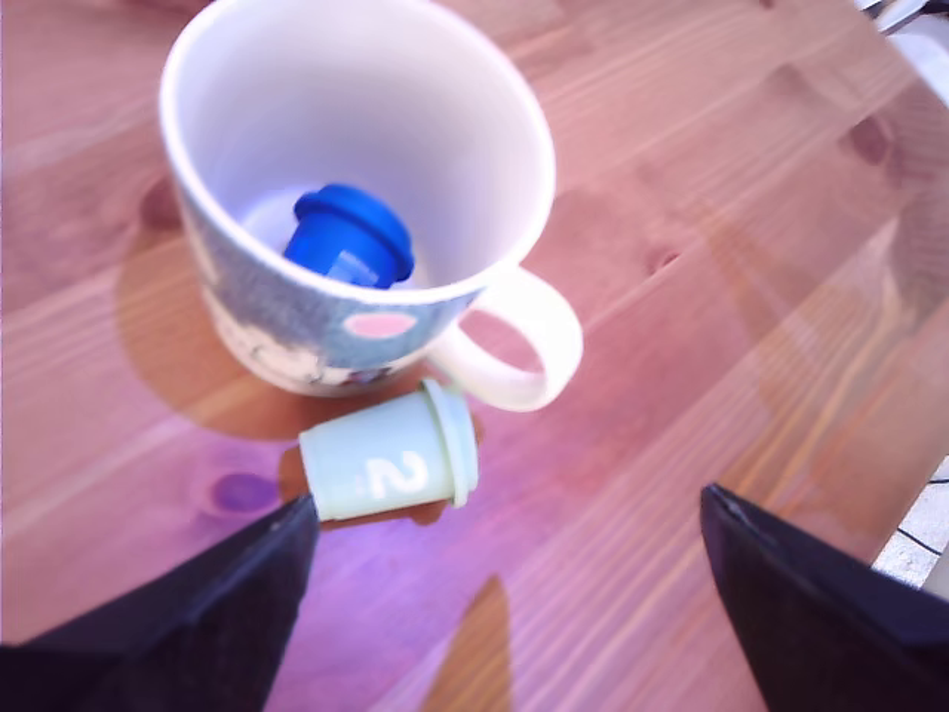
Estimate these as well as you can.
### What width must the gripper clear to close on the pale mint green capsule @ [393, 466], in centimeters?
2.8

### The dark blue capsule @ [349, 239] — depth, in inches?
6.9

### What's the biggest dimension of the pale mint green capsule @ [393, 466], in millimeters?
44

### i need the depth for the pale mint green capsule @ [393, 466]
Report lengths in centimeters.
17.2

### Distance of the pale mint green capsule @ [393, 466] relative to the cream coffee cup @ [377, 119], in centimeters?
9.5

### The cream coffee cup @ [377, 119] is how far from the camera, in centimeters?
18.6

